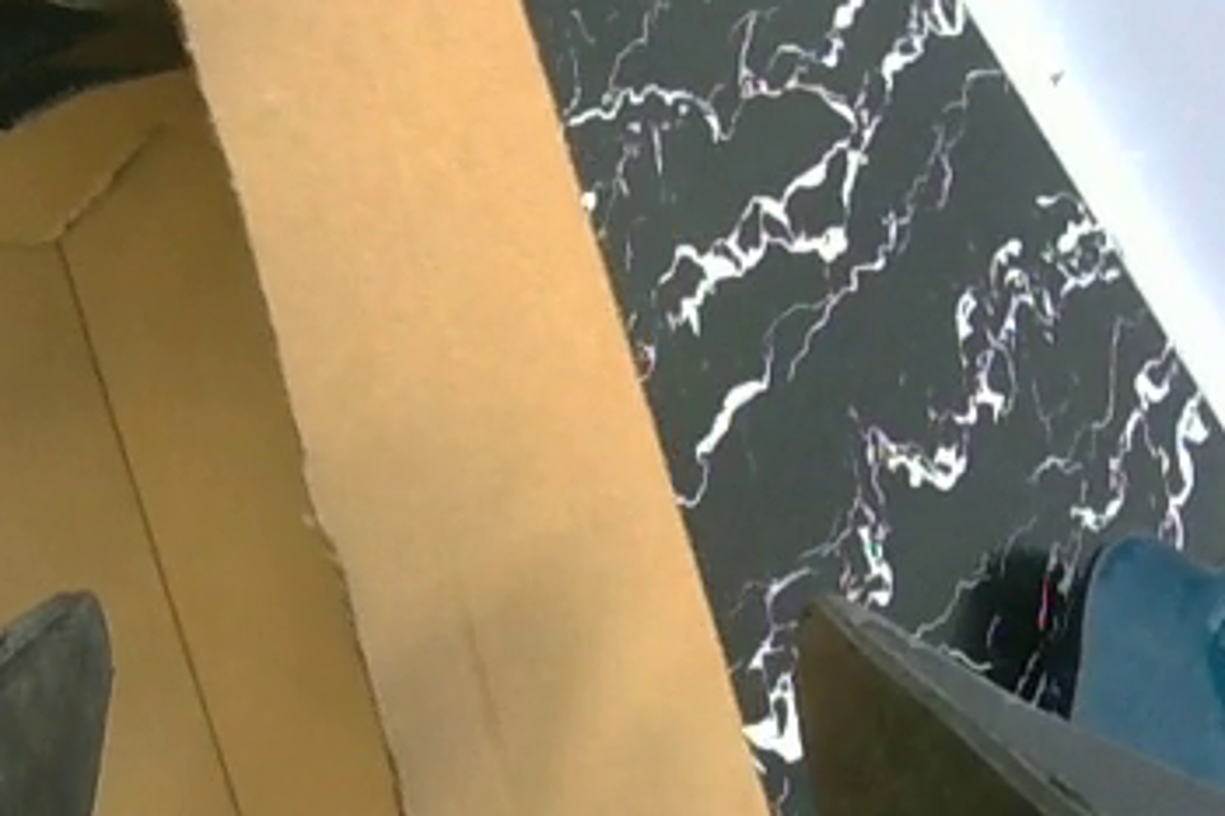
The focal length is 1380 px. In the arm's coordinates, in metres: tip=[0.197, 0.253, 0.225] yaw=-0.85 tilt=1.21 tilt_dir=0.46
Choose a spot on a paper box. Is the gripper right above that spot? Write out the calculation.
Paper box: at (379, 397)
Where the gripper would land: (349, 645)
Error right in the image ~ 0.003 m
Error up in the image ~ 0.031 m
Image right, in the arm's axes = (cos(yaw), sin(yaw)) = (cos(-0.85), sin(-0.85)) = (0.660, -0.751)
Image up, in the arm's axes = (-sin(yaw), cos(yaw)) = (0.751, 0.660)
Move = error right * image right + error up * image up = 0.003 * (0.660, -0.751) + 0.031 * (0.751, 0.660) = (0.025, 0.018) m
Target = tip + move = (0.197, 0.253) + (0.025, 0.018) = (0.222, 0.271) m
Distance to move = sqrt(0.025**2 + 0.018**2) = 0.031 m
Lined up (within 0.02 m)? 0.031 >= 0.02, so no
